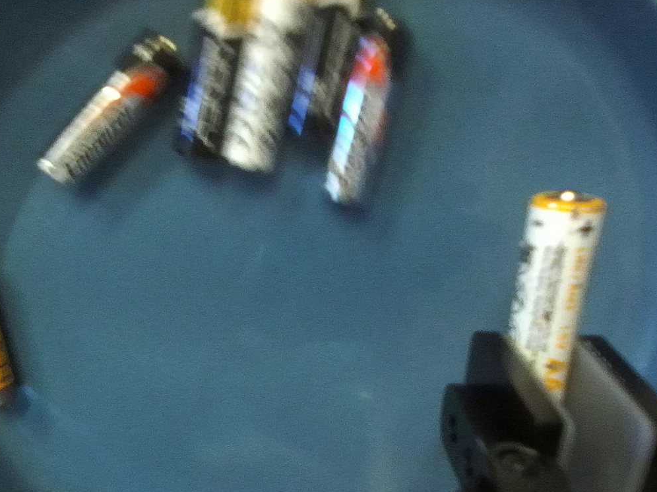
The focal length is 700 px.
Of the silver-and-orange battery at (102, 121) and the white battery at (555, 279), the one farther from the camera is the silver-and-orange battery.
